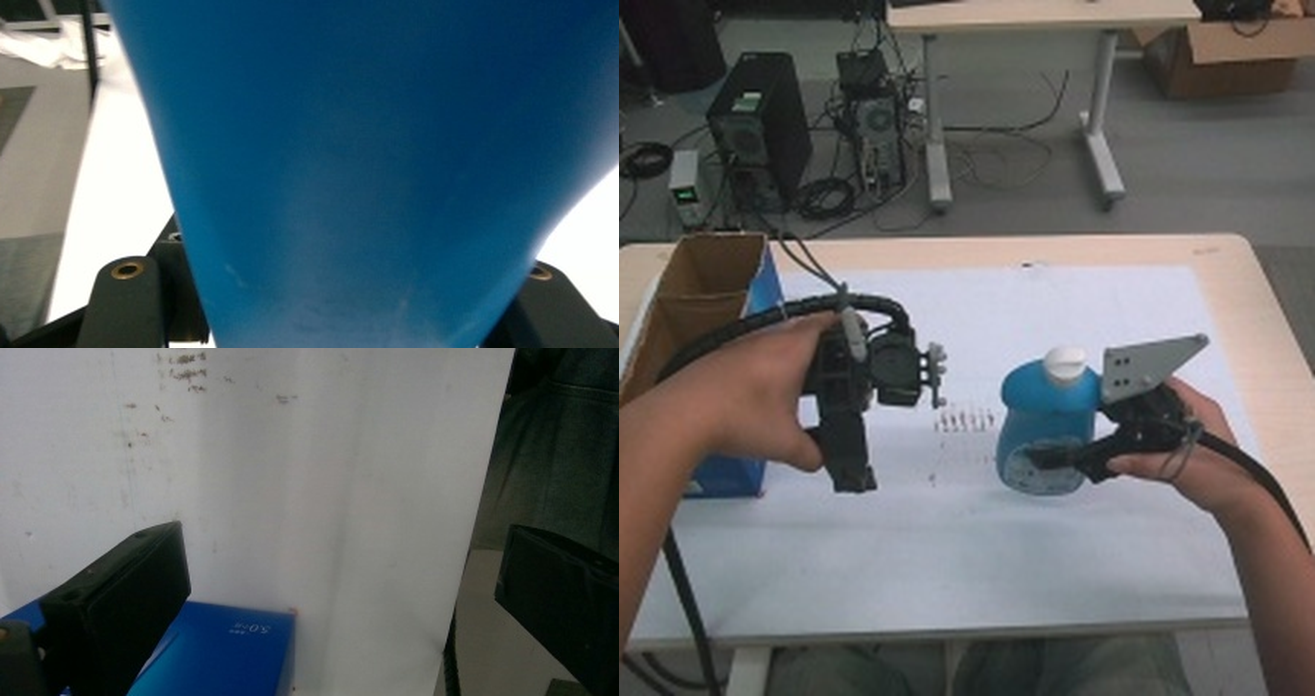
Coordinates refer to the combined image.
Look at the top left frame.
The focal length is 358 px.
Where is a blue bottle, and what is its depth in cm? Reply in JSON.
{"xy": [370, 170], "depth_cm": 4.0}
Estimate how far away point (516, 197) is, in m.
0.043
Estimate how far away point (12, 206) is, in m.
1.077
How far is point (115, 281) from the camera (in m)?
0.073
